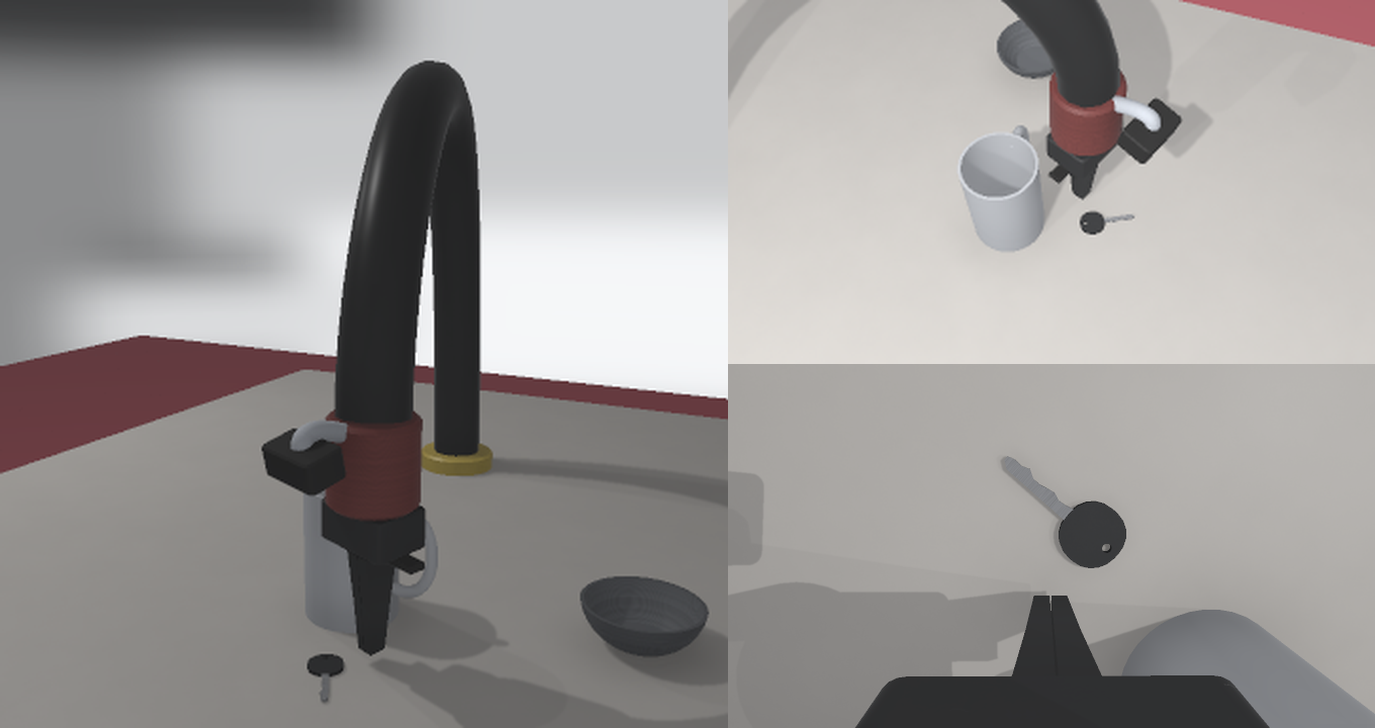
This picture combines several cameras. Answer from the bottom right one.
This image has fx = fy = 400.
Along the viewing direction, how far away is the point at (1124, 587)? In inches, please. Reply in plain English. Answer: It's about 6.9 in away.
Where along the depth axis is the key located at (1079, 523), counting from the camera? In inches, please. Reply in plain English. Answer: I'd say 6.4 in.
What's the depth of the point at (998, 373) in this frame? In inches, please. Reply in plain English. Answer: I'd say 5.9 in.
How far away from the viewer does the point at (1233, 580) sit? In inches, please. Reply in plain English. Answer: That's 6.9 in.
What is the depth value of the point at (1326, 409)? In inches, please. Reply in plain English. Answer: 6.3 in.
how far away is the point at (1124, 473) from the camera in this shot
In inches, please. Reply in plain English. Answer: I'd estimate 6.4 in.
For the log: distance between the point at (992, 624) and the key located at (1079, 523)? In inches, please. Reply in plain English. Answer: Roughly 2.3 in.
